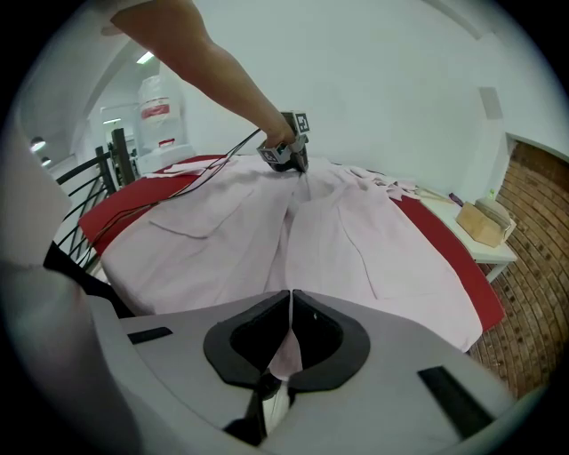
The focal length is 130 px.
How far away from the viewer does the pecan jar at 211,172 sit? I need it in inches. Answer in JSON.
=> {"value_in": null}
Which is the more distant of the point at 243,235 and the robe at 283,351? Answer in JSON.
=> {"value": "point at 243,235"}
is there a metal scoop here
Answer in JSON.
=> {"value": false}
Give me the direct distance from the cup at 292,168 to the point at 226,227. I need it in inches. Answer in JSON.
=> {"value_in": null}
